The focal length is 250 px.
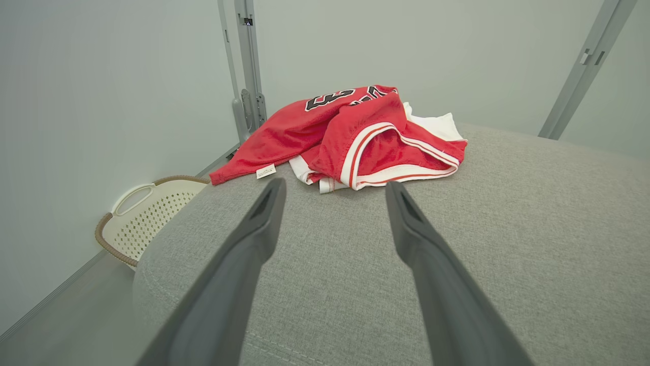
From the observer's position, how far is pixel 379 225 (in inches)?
9.99

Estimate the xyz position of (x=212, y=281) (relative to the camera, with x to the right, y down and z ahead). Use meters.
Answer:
(-0.029, 0.028, 0.064)

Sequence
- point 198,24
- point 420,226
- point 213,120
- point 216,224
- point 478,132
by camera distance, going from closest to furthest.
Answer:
point 420,226 → point 216,224 → point 478,132 → point 198,24 → point 213,120

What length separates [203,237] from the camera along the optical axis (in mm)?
253

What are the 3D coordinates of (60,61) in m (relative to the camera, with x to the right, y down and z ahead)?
(-0.460, -0.199, 0.399)

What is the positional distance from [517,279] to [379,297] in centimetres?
12.3

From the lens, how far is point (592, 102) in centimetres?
62.1

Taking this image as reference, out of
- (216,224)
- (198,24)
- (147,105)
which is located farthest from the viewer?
(198,24)

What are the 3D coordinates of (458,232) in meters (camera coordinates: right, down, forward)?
(0.133, 0.057, 0.246)

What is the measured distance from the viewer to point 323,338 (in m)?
0.185

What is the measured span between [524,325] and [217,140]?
84.7 centimetres

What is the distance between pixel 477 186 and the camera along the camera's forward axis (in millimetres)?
298

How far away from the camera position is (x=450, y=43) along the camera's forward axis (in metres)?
0.660

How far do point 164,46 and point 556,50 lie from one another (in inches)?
38.01

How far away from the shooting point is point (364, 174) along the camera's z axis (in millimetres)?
297

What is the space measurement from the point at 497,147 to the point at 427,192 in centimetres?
18.6

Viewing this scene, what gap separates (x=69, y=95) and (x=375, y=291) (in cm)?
60.3

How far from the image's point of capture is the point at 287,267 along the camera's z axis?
0.734ft

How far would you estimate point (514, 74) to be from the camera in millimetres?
646

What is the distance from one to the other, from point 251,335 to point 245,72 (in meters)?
0.869

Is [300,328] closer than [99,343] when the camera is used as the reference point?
Yes

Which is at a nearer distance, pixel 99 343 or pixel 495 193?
pixel 495 193

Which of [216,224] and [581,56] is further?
[581,56]
